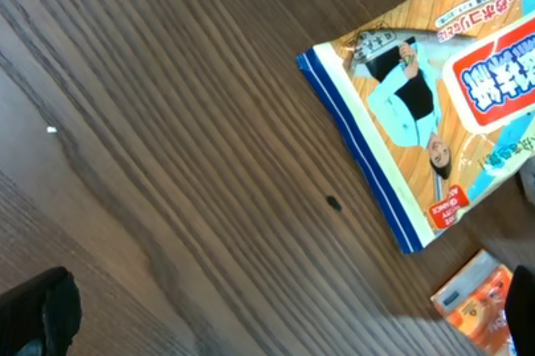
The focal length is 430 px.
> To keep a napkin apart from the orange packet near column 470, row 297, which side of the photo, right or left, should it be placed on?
left
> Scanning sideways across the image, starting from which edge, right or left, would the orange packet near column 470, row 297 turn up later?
left
